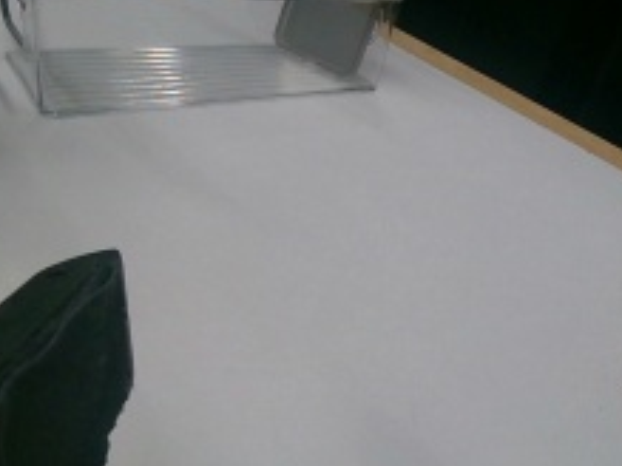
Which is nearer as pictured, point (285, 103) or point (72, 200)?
point (72, 200)

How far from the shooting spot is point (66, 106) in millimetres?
361

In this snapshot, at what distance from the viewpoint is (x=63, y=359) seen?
0.231 feet

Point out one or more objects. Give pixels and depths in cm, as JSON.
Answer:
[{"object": "tray", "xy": [186, 49], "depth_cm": 38.3}]

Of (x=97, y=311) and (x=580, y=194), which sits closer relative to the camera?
(x=97, y=311)

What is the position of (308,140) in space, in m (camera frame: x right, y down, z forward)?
(-0.001, -0.058, 0.392)

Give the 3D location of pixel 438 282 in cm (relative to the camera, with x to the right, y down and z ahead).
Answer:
(6.2, 2.4, 29.8)

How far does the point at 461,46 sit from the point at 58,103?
4.849ft

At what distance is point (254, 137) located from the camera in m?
0.383

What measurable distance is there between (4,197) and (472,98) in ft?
1.214

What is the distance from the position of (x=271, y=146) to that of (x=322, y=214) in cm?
7.4

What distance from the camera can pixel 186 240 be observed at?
28.9 cm

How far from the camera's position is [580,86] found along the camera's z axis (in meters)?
1.508

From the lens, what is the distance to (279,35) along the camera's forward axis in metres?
0.413

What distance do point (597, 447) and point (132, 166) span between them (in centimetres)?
25.6

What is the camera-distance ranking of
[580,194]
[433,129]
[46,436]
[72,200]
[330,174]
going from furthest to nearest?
[433,129] > [580,194] > [330,174] > [72,200] > [46,436]

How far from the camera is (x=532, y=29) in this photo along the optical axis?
1.529 meters

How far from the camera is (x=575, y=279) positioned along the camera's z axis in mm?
321
